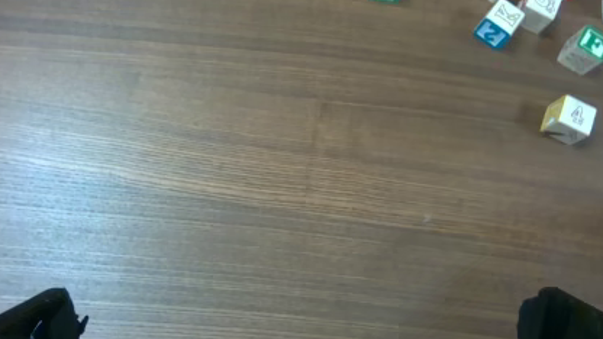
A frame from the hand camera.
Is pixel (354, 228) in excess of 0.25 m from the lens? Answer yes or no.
yes
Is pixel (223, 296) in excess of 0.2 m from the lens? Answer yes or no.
yes
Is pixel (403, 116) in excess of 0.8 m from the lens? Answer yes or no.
no
